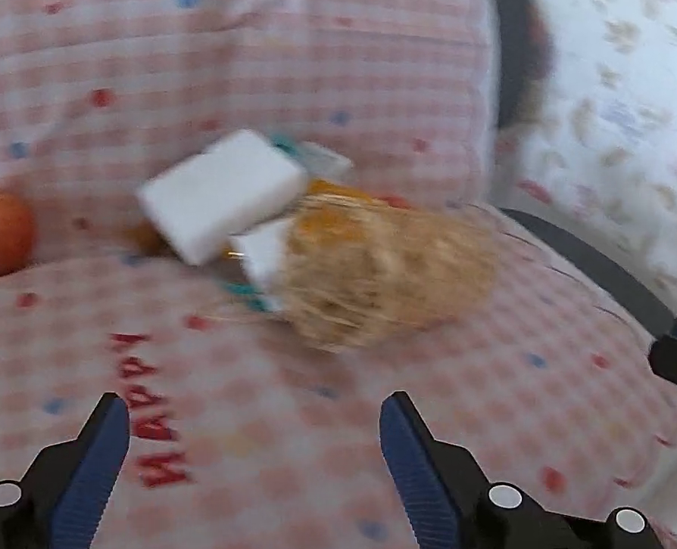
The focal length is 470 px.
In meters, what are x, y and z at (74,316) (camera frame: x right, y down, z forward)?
(-0.171, 0.027, 0.269)

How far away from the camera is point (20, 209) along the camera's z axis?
0.969 feet

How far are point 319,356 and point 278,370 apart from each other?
36 mm

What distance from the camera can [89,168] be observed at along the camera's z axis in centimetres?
32.6

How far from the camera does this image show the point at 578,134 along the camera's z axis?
2.245 feet

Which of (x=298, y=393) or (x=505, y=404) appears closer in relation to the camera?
(x=298, y=393)

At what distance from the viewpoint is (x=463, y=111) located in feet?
1.662

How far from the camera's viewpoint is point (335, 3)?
1.215 feet

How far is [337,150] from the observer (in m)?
0.451

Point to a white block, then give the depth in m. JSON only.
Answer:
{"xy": [220, 192], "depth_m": 0.314}

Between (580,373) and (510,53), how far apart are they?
0.388 meters

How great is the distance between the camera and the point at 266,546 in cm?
17.3

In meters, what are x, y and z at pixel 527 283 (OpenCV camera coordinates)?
(0.183, 0.007, 0.424)

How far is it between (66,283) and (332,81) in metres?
0.287

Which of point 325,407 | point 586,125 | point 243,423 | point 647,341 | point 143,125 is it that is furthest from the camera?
point 586,125

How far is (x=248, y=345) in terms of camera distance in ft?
0.872

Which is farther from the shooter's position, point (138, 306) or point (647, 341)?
point (647, 341)

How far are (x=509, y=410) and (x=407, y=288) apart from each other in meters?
0.112
